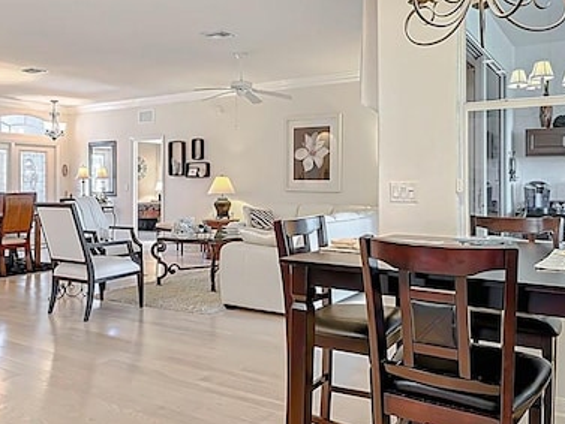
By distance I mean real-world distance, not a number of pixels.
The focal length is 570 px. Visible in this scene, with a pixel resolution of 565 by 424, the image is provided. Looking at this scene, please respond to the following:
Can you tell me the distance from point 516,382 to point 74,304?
471 cm

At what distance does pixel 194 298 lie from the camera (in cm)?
573

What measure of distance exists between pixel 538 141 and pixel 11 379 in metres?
3.27

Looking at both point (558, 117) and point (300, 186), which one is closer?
point (558, 117)

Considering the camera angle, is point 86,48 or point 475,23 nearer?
point 475,23

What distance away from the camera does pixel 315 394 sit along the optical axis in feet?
10.9

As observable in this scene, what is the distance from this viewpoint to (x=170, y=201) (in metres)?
10.0

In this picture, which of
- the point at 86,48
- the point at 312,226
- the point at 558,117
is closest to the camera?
the point at 312,226

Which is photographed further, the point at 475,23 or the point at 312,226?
the point at 475,23

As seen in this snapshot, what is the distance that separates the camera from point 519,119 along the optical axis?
3.03 metres

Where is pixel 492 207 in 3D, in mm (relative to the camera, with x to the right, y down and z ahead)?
(1164, -28, 3179)

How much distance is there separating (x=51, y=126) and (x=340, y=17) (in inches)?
281

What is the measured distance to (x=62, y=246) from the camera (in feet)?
17.3

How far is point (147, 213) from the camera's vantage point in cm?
1279

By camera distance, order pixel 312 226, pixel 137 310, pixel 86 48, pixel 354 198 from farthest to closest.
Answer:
pixel 354 198
pixel 86 48
pixel 137 310
pixel 312 226

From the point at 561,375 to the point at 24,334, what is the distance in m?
3.68

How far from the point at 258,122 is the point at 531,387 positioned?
7540 mm

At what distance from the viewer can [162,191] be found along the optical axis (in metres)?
10.1

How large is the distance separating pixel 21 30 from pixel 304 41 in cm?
287

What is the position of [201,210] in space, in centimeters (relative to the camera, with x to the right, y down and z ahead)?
(-135, -4, 961)

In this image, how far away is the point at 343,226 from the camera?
568 centimetres

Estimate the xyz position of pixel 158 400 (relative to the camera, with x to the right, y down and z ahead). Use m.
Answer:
(-0.66, 1.00, 3.13)

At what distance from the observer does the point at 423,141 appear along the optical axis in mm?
3149
